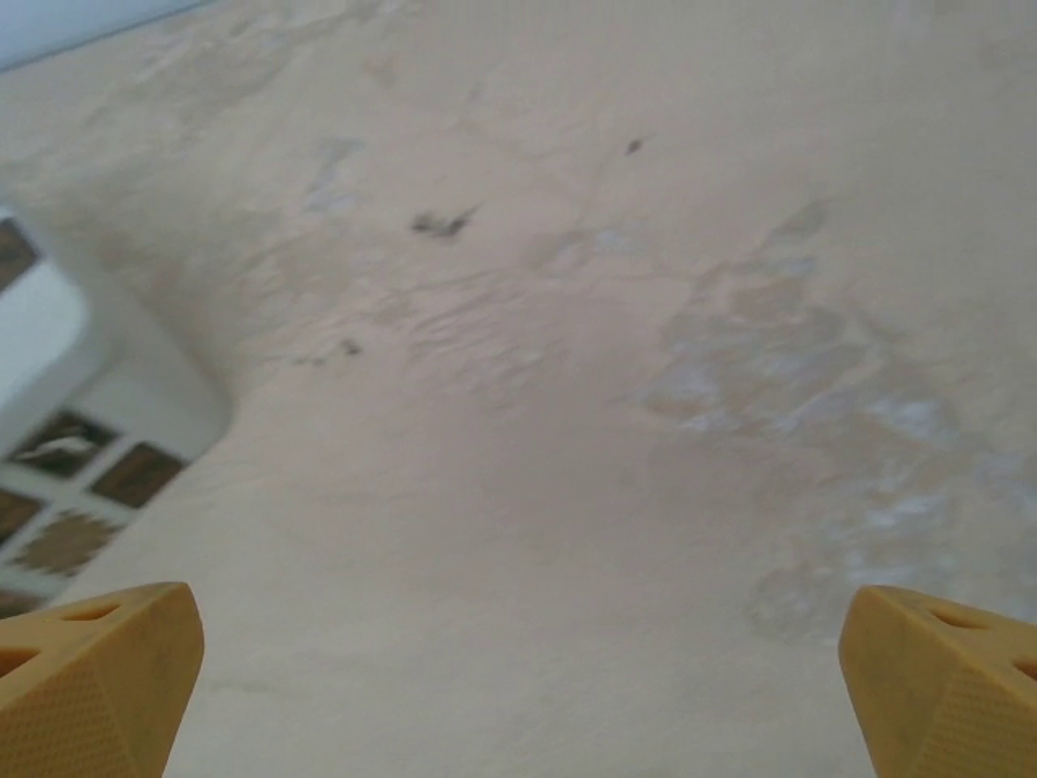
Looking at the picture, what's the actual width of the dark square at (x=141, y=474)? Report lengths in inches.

1.1 in

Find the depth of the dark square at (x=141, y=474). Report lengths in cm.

26.0 cm

